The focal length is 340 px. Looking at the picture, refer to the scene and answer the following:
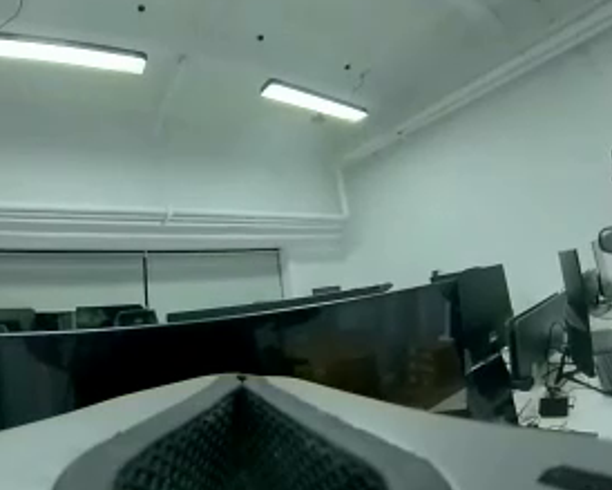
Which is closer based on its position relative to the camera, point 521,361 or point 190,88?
point 521,361

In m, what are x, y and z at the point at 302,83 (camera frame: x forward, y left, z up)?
(3.460, -0.002, 1.761)

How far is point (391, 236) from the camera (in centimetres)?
433.9

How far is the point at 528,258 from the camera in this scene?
3.20 m

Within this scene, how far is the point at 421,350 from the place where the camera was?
1.566ft

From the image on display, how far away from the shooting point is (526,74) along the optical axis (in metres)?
3.04

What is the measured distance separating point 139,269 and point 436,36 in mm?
4129

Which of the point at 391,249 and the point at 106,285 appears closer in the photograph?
the point at 106,285

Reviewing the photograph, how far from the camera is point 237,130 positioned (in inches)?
156.22

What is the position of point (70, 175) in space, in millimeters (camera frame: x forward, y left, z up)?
(2776, 2317, 665)

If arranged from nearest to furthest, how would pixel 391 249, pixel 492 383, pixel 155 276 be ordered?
1. pixel 492 383
2. pixel 155 276
3. pixel 391 249

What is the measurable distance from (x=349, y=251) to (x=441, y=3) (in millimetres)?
3250

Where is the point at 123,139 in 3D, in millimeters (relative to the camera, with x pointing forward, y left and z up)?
(3127, 1920, 1114)

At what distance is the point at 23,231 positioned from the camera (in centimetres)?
239.1

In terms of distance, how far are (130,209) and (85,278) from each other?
3.488ft

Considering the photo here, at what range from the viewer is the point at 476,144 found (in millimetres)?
3506

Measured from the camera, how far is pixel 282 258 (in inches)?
183.74

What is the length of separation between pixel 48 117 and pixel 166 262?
82.50 inches

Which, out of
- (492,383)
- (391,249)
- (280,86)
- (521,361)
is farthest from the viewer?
(391,249)

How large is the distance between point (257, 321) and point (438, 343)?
1.013ft

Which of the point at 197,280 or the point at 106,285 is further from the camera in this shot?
the point at 197,280

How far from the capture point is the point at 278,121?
411.8 centimetres

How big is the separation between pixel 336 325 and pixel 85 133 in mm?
3599
